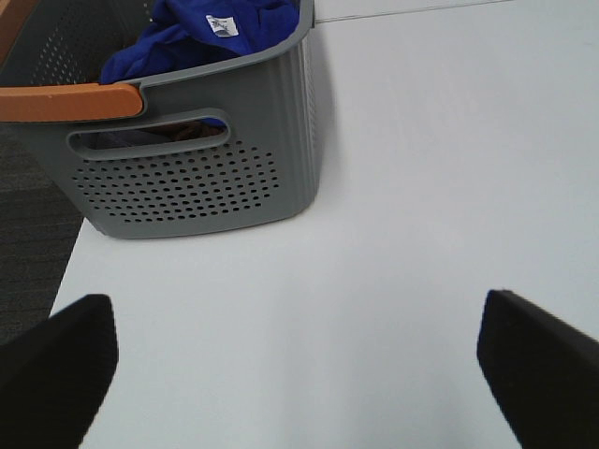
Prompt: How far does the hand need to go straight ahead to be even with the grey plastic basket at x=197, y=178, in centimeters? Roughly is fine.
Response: 27

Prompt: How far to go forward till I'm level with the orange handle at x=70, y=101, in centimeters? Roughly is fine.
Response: 21

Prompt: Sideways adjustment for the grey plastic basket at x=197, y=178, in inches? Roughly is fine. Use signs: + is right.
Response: -3

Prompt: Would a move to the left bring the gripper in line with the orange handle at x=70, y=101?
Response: Yes.

